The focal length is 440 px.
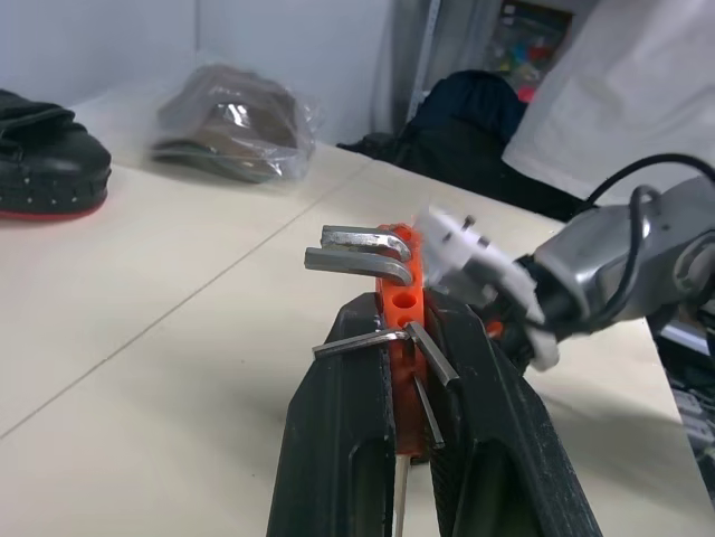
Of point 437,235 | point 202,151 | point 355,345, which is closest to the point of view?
point 355,345

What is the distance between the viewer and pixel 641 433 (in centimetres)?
32.0

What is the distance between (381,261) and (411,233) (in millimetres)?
13

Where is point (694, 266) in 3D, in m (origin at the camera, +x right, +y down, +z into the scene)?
(0.177, -0.002, 0.229)

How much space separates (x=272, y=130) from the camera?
0.536 meters

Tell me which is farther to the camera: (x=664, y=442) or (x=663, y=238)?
(x=664, y=442)

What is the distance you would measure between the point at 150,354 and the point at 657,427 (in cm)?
37.0

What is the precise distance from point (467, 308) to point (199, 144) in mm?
472

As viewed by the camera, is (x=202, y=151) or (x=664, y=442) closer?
(x=664, y=442)

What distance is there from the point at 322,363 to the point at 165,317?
0.921 feet

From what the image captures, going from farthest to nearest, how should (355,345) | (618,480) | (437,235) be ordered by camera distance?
1. (618,480)
2. (437,235)
3. (355,345)

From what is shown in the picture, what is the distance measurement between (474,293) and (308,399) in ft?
0.532

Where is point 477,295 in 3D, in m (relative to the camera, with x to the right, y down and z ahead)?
(0.058, 0.012, 0.214)

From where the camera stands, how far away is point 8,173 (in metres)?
0.345

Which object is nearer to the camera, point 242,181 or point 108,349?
point 108,349

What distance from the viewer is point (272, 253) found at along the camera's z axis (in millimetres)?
417

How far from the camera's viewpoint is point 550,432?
6.2 centimetres

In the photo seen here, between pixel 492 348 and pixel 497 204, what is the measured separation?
67.2 centimetres

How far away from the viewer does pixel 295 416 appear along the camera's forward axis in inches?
2.47

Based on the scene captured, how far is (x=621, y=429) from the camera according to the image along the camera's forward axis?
319 mm

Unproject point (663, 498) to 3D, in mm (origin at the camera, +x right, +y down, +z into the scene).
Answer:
(192, 143, 274)

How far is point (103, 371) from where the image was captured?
264mm

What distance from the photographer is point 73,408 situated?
0.785 ft
